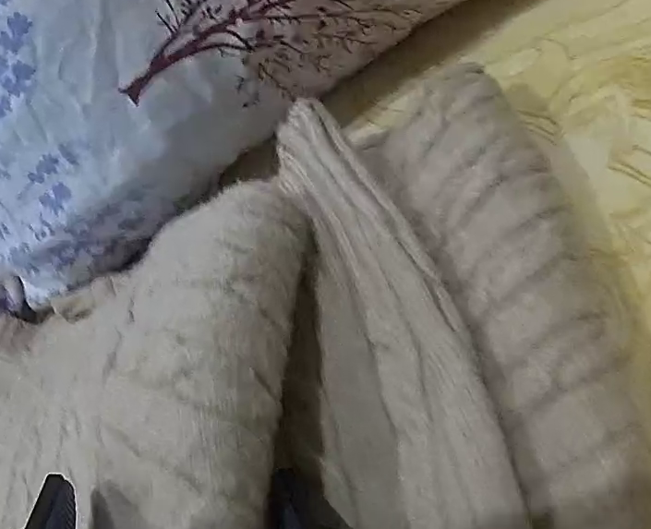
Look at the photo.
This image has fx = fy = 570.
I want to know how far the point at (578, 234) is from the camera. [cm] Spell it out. twelve centimetres
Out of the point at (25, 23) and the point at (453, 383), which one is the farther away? the point at (25, 23)
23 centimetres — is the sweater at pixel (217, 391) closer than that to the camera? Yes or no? yes
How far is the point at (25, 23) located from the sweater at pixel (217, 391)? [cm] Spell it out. thirteen centimetres
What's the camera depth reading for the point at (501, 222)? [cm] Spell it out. twelve centimetres
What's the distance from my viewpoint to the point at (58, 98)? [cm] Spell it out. seventeen centimetres
